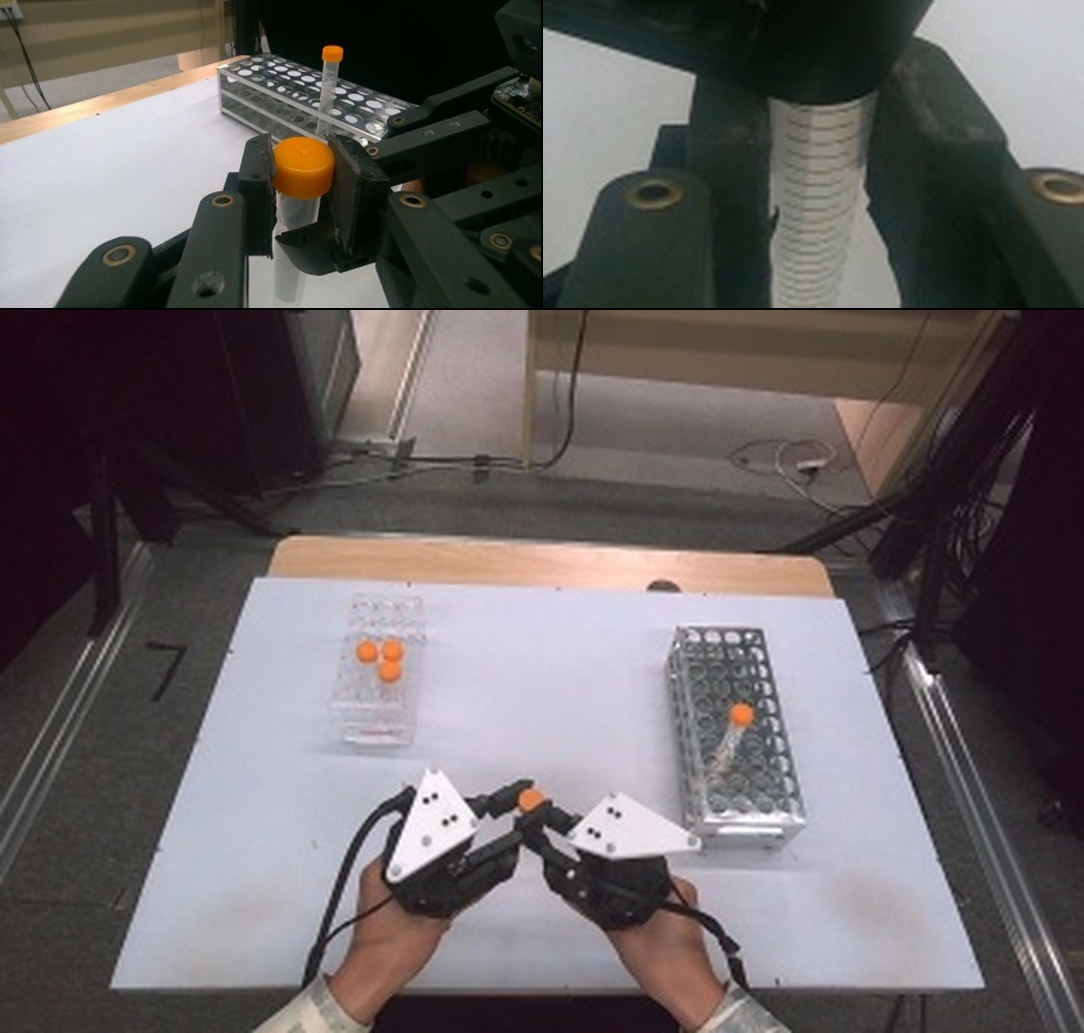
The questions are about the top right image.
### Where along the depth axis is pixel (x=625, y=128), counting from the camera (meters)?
0.247

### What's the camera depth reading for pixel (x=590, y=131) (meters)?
0.245

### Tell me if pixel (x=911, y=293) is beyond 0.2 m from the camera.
no

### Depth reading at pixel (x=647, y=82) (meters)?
0.262

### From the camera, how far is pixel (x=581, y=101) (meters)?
0.253

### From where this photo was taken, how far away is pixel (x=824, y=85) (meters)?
0.087

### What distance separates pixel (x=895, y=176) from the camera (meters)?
0.087

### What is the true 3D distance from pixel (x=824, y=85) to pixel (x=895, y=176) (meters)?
0.015

